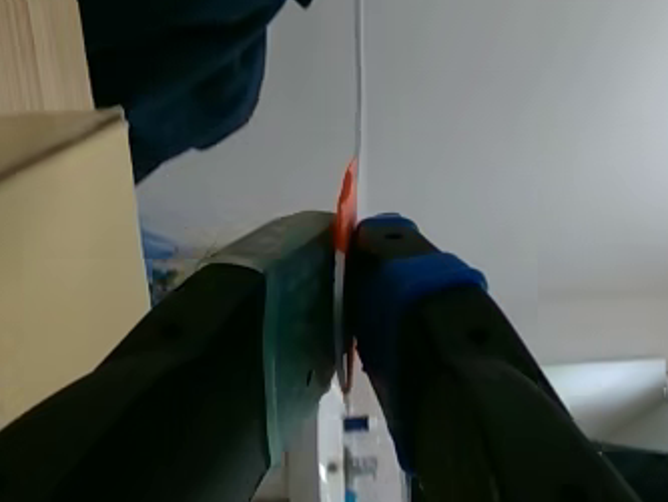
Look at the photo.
I want to know how far the point at column 374, row 33 is from the camera. Approximately 133 cm.
Let me know the depth of the point at column 628, row 157. Roughly 165 cm from the viewpoint.
Give me the depth of the point at column 340, row 3. Maybe 127 cm.
Looking at this photo, what's the depth of the point at column 662, row 412? I'd estimate 231 cm.
Which is the more distant of the point at column 7, row 310 and the point at column 187, row 33? The point at column 187, row 33 is the farther one.
I want to know how far the point at column 307, row 199 is from the camera. I'd say 186 cm.
Checking: how far is the point at column 7, row 310 from the point at column 628, row 157? 167 cm or so.
